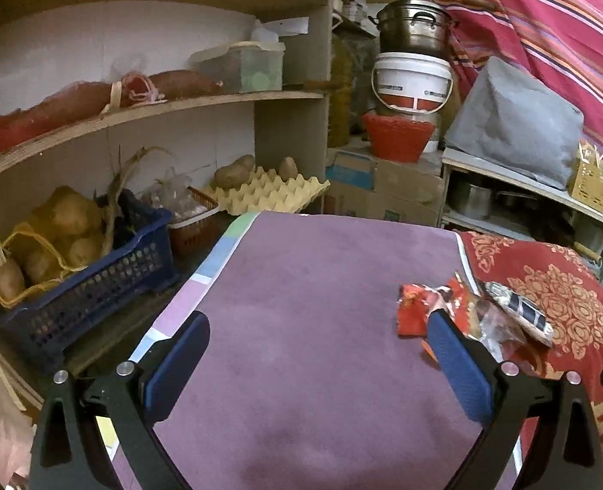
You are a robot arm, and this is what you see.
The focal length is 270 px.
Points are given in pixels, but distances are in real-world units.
Please determine how far apart point (332, 75) and point (475, 374) are.
90.0 centimeters
Quick check: how far is point (277, 23) from point (215, 171)?
49.2 centimeters
What distance is point (215, 171) from the camera at?
74.3 centimeters
how far between point (250, 278) and point (239, 321)
6.9 centimeters
